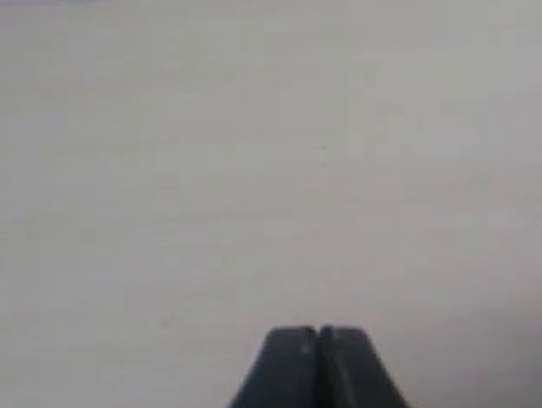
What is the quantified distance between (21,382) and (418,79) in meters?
0.31

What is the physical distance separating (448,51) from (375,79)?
2.55 inches

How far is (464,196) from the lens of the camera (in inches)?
17.67

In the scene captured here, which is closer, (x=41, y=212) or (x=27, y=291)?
(x=27, y=291)

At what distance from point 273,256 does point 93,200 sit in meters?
0.11

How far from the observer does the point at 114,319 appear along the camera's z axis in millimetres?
390

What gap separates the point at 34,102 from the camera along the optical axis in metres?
0.55

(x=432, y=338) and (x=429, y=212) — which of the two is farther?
(x=429, y=212)

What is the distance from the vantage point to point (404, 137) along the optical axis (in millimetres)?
497

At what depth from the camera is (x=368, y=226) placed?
1.420ft

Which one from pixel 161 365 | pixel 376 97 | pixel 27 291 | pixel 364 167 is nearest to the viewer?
pixel 161 365

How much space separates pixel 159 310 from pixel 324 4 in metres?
0.34

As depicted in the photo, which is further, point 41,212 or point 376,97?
point 376,97

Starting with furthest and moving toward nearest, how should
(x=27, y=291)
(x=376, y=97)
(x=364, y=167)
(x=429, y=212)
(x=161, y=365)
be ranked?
(x=376, y=97), (x=364, y=167), (x=429, y=212), (x=27, y=291), (x=161, y=365)

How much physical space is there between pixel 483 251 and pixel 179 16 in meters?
0.33

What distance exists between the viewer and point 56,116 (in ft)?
1.76

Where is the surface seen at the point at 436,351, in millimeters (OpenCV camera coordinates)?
(70, 62, 364)

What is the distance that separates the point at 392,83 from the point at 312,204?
13.8 centimetres

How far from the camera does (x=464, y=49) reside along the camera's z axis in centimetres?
58.2

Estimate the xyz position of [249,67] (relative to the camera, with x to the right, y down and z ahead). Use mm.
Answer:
(-15, -92, 575)

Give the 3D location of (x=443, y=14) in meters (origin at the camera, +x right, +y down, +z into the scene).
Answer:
(0.128, -0.141, 0.630)

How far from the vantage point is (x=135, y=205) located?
1.501 ft

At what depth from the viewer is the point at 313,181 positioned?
0.47m
